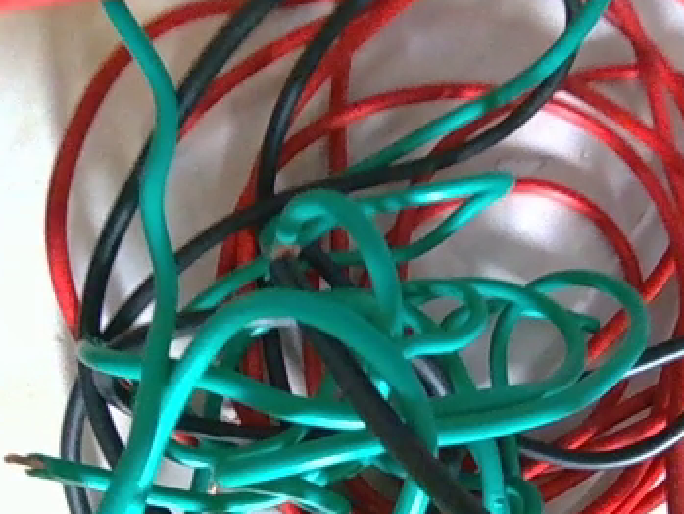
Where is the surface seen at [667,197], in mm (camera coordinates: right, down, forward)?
(63, -12, 145)

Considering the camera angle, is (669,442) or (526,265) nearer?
(669,442)

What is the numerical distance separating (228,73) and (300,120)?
0.61 inches

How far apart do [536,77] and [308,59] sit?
4.1 cm

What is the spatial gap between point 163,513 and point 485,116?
0.292 ft

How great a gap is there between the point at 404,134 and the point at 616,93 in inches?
1.81

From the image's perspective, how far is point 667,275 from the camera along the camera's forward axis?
5.76 inches

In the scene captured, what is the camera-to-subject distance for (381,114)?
149 mm

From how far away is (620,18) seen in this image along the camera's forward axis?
154 millimetres

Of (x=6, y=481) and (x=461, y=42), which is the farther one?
(x=461, y=42)

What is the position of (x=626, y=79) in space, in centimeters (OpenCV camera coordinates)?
(5.8, -3.6, 15.5)

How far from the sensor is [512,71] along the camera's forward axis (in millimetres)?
155

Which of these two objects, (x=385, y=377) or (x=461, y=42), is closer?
(x=385, y=377)

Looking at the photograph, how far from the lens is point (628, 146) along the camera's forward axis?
0.150 meters

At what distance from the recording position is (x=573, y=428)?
0.457 ft

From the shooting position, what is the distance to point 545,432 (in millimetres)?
140

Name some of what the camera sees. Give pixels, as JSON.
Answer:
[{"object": "green knot", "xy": [353, 412]}]

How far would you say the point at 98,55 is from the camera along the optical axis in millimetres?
144
